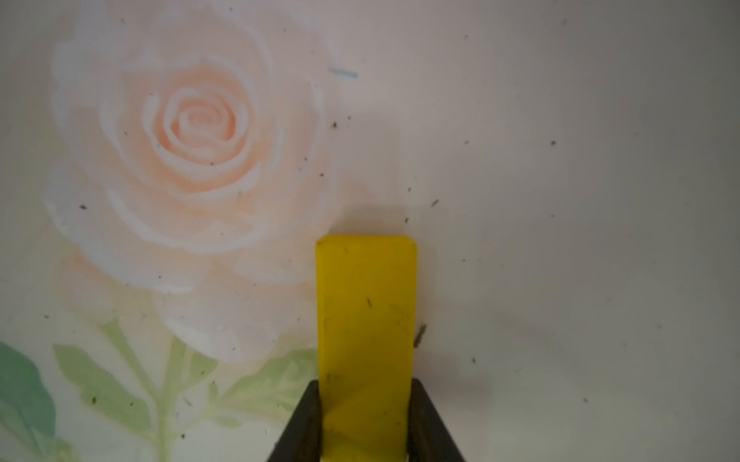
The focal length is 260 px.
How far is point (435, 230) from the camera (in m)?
0.092
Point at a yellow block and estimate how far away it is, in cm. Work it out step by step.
Location: (366, 266)
Edge pixels: (318, 348), (412, 348)
Apparent size = 412 - 318 = 94 px
Real size ≈ 3.3 cm
Depth = focal length · real size / apparent size = 260 · 3.3 / 94 = 9.1 cm
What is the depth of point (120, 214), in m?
0.093
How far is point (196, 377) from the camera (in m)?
0.104
